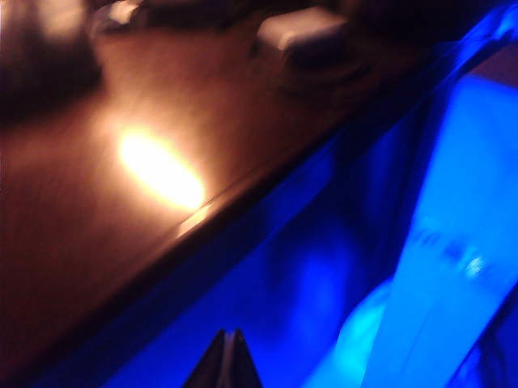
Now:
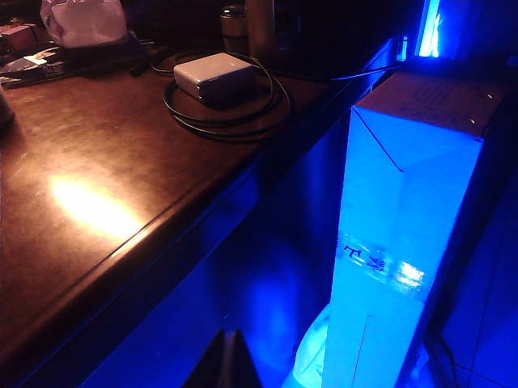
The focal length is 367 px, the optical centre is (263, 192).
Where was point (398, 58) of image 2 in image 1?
[494, 36]
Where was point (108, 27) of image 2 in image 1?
out of view
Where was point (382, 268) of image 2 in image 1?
[459, 259]
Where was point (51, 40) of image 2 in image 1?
out of view
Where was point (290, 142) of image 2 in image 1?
[376, 115]
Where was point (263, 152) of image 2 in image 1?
[349, 123]
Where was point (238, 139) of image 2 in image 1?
[323, 108]
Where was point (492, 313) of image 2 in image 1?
out of view
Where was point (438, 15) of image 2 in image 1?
out of view
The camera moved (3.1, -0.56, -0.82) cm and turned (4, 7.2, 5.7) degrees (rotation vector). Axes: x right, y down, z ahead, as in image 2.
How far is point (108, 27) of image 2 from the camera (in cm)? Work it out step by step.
Match in image 1: out of view, so can't triangulate
Depth ~ 57.4 cm
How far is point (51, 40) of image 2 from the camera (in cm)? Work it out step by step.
Match in image 1: out of view, so can't triangulate
Depth ~ 68.9 cm
